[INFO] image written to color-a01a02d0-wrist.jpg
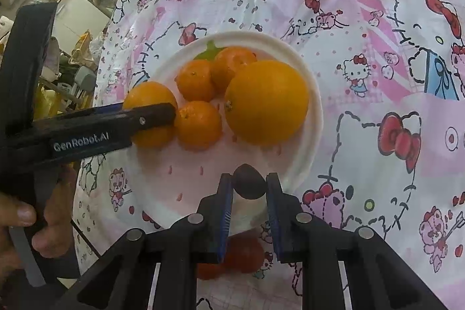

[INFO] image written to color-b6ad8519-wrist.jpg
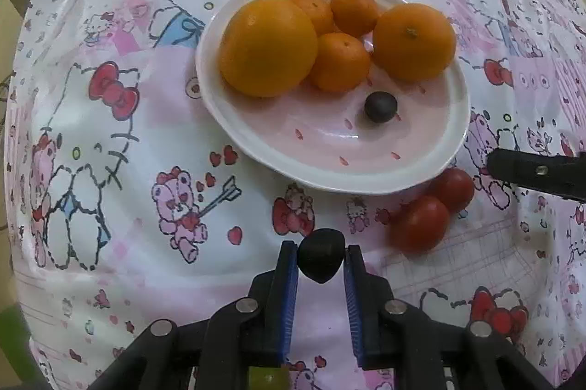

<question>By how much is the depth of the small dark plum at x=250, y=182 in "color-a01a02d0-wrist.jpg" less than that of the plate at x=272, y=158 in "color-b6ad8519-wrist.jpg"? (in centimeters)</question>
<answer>2.3 centimeters.</answer>
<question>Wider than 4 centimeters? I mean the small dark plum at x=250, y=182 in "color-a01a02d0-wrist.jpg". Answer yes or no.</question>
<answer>No.</answer>
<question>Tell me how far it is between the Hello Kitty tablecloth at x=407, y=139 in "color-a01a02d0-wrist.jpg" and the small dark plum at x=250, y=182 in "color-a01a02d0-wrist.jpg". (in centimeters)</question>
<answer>About 10.8 centimeters.</answer>
